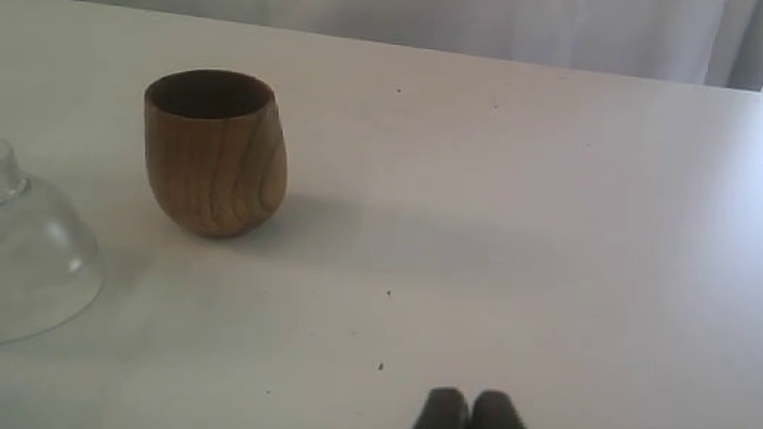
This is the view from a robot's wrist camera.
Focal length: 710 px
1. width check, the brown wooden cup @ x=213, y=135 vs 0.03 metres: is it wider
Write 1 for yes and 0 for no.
1
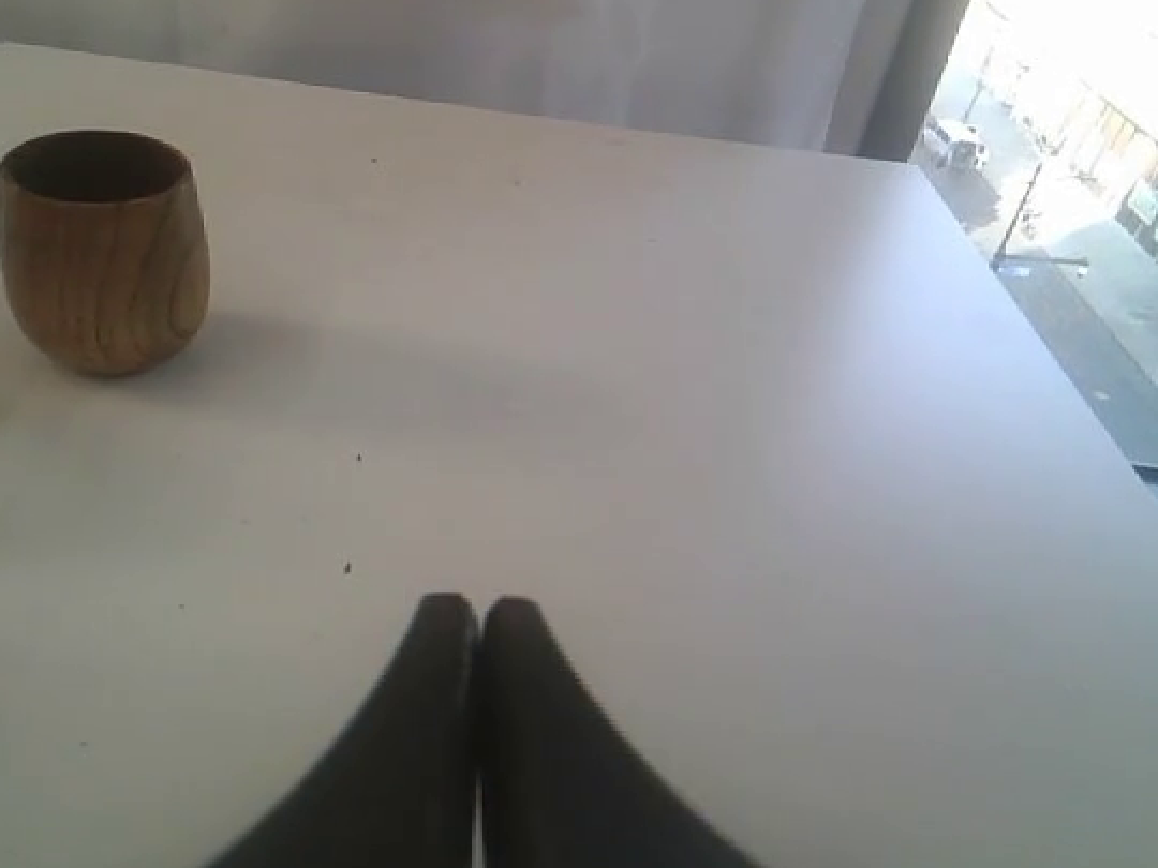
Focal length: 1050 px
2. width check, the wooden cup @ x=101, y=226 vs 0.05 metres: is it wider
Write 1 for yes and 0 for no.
1
